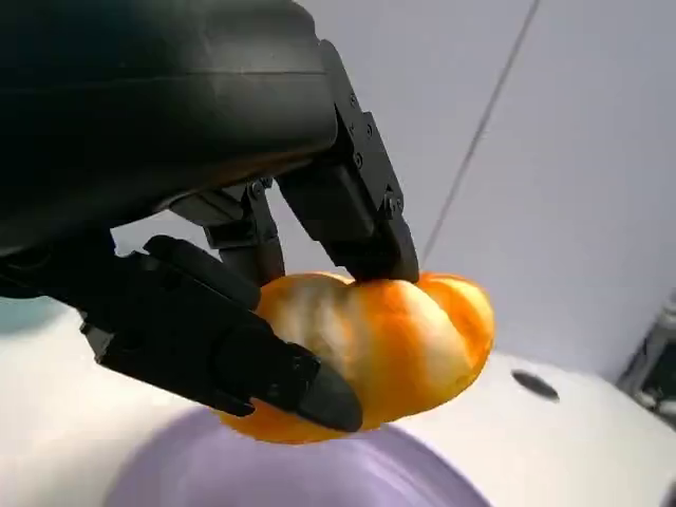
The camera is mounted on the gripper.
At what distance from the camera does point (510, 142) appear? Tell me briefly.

About 37.0 centimeters from the camera.

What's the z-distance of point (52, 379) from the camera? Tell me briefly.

25.6 centimeters, roughly.

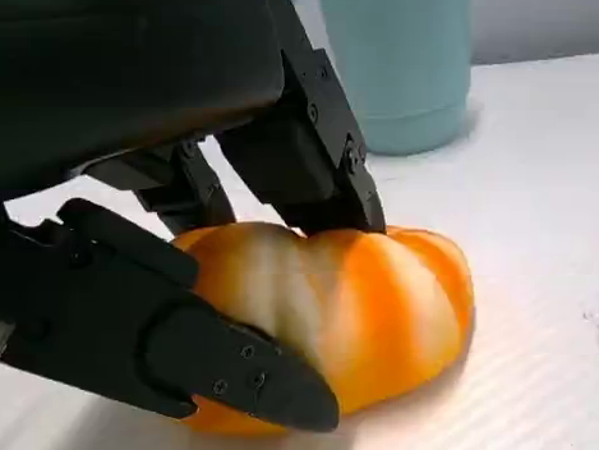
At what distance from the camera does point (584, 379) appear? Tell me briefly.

About 13.4 centimeters from the camera.

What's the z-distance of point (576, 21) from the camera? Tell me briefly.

38.4 centimeters, roughly.

